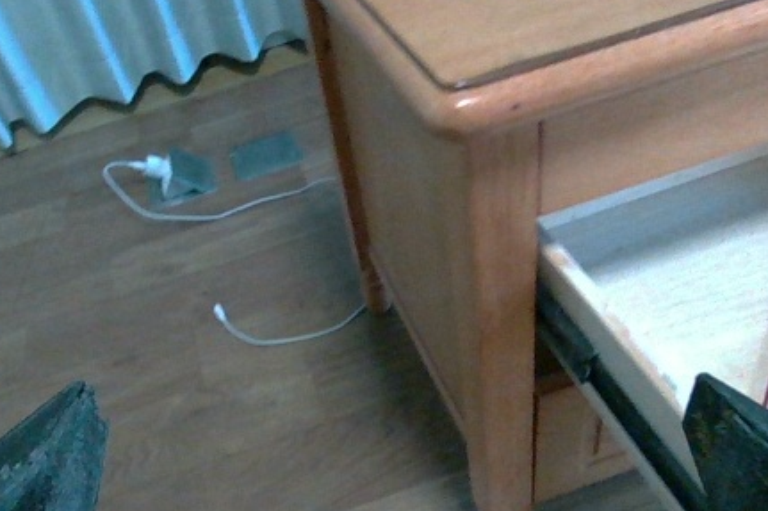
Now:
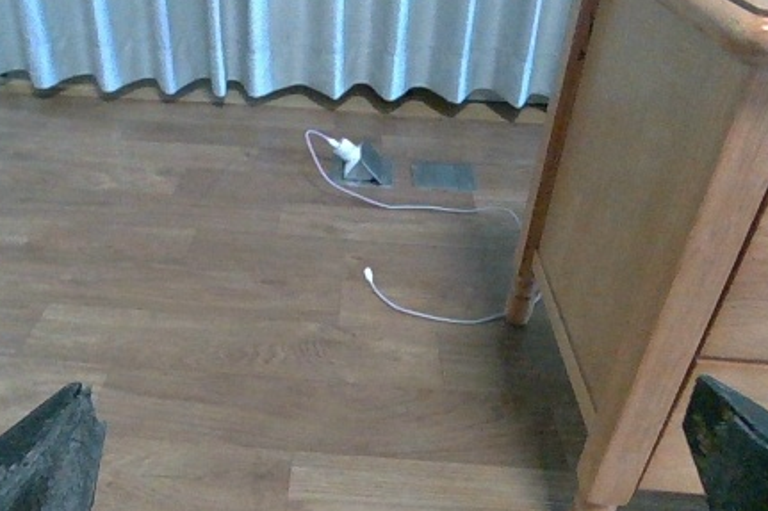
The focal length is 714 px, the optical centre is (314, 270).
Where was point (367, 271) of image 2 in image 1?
[217, 307]
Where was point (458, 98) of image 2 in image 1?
[252, 55]
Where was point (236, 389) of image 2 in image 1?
[119, 509]
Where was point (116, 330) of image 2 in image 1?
out of view
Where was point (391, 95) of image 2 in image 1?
[183, 77]
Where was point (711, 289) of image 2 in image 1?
[522, 342]
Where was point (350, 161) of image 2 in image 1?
[164, 177]
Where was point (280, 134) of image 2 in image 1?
[85, 168]
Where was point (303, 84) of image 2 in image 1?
[91, 96]
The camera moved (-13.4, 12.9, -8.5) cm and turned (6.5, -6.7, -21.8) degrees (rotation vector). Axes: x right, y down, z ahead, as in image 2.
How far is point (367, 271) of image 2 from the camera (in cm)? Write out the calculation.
Match in image 1: (217, 307)
Lens distortion: small
With the camera's turn undone = (217, 307) rotated by (-6.5, 6.7, 21.8) degrees = (277, 363)
Shift in y = 363 − 271 = 92 px
Pixels from centre = 363 − 270 = 93 px
Depth = (focal length × move down − pixels from centre × move ahead) / shift = (714 × 12.9 − 93 × (-8.5)) / 92 = (9210.6 − (-790.5)) / 92 = 10001.1 / 92 = 108.7 cm
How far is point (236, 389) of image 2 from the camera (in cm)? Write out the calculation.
Match in image 1: (119, 509)
Lens distortion: small
With the camera's turn undone = (119, 509) rotated by (-6.5, 6.7, 21.8) degrees = (109, 515)
Shift in x = 109 − 236 = -127 px
Pixels from centre = 109 − 314 = -205 px
Depth = (focal length × move right − pixels from centre × move ahead) / shift = (714 × (-13.4) − (-205) × (-8.5)) / (-127) = (-9567.6 − 1742.5) / (-127) = -11310.1 / (-127) = 89.1 cm
